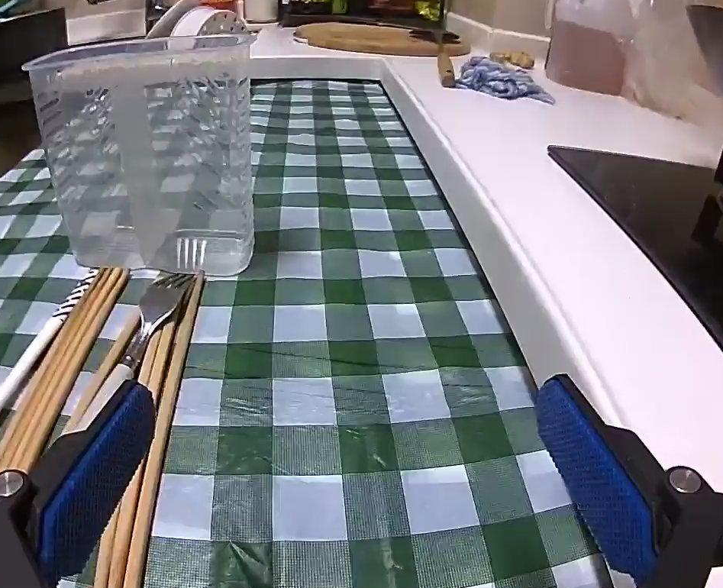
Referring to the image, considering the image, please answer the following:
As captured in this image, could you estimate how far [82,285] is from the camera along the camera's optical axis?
281 mm

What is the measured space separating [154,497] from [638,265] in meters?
0.291

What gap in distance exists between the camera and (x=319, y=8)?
0.967 meters

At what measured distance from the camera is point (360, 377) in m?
0.248

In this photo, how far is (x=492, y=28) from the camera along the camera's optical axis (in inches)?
29.87

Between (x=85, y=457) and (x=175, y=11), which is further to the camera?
(x=175, y=11)

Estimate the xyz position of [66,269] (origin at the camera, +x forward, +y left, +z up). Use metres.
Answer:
(0.298, 0.218, 0.014)

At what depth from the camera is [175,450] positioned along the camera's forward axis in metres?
0.202

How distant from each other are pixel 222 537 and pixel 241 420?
0.063 metres

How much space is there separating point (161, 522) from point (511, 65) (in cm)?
84.2

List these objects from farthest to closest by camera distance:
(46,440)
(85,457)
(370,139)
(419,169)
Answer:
1. (370,139)
2. (419,169)
3. (46,440)
4. (85,457)

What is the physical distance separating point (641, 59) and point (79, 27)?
1.401 meters

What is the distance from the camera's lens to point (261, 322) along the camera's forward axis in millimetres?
275

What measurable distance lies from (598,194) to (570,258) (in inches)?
3.96

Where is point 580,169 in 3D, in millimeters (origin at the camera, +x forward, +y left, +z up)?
(347, -182, 99)

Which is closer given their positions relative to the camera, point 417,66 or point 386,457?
point 386,457

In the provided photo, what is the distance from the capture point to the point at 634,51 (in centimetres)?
59.9

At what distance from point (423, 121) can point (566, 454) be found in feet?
1.317

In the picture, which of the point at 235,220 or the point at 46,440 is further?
the point at 235,220

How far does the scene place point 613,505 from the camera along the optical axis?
75 mm

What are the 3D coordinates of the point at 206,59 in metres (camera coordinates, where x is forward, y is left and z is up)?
(0.223, 0.085, 0.127)

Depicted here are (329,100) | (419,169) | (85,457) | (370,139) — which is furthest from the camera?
(329,100)

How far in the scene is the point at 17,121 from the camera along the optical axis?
65.5 centimetres
